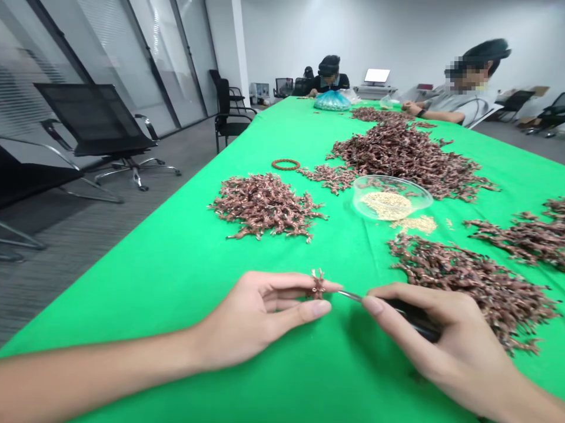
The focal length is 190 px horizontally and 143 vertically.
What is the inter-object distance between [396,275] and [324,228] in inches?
5.45

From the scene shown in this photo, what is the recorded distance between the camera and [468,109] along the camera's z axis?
1.079m

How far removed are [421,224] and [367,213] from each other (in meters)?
0.102

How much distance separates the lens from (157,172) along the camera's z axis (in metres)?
1.779

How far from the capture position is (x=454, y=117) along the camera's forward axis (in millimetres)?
1122

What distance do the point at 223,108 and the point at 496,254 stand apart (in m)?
2.431

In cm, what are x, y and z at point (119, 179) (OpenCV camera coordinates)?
(-144.5, -38.4, 169.3)

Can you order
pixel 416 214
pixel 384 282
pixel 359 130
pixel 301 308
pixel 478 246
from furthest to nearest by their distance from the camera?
pixel 359 130 > pixel 416 214 > pixel 478 246 > pixel 384 282 > pixel 301 308

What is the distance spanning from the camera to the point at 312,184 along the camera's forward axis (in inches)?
18.05

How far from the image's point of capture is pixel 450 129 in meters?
0.995

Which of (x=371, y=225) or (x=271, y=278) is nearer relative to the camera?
(x=271, y=278)

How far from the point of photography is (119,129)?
1902 millimetres

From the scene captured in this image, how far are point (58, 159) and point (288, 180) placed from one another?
145.1 cm

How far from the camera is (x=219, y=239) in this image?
0.310 m

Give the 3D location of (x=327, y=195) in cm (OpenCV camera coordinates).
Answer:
(10.4, -5.0, 42.2)

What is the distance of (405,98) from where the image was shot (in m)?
5.005

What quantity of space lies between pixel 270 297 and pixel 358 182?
0.409 meters

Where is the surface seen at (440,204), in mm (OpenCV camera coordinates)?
(358, -23, 410)

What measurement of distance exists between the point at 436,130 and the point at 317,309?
1.330 meters

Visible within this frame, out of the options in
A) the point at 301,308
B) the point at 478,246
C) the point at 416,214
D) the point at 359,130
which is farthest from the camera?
the point at 359,130

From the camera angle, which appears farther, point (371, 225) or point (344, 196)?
point (344, 196)

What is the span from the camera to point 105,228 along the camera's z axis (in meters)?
1.271
